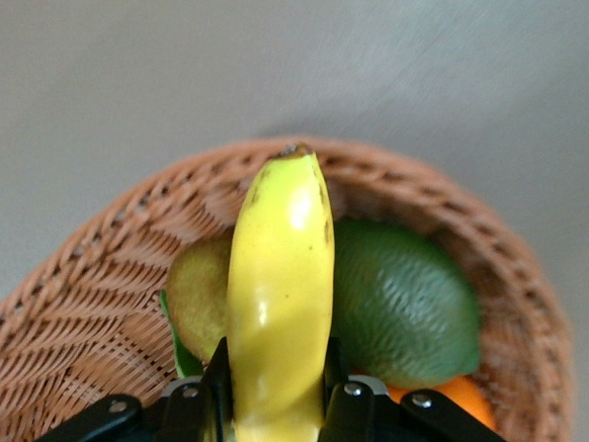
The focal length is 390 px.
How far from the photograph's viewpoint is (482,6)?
8.13 inches

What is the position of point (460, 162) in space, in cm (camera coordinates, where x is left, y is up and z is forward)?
(-9.5, 3.4, 21.9)

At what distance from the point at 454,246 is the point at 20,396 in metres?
0.238

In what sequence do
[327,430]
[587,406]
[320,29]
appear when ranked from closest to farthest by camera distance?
[327,430]
[320,29]
[587,406]

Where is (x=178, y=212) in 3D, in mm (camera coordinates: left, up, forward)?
(50, 4, 171)

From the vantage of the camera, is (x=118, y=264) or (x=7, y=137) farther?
(x=7, y=137)

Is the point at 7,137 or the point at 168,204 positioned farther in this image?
the point at 7,137

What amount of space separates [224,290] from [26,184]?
149 mm

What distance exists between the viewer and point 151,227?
17.3cm

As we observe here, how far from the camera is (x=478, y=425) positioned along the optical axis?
9.7 centimetres

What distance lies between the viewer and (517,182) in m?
0.219

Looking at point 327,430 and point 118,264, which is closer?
point 327,430

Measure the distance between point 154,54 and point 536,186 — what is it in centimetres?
23.0

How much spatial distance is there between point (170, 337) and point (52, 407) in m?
0.083

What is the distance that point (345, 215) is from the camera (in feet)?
0.592

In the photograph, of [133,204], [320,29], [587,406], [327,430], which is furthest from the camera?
[587,406]

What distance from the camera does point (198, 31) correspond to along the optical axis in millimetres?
215

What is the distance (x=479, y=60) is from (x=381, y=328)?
0.158 metres

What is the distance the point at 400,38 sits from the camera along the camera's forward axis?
0.211 metres

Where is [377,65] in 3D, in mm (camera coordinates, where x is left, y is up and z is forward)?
(-46, 86, 214)

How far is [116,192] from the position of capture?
0.230 metres

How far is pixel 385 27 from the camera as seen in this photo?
211 millimetres

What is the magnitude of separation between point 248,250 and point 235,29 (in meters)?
0.143
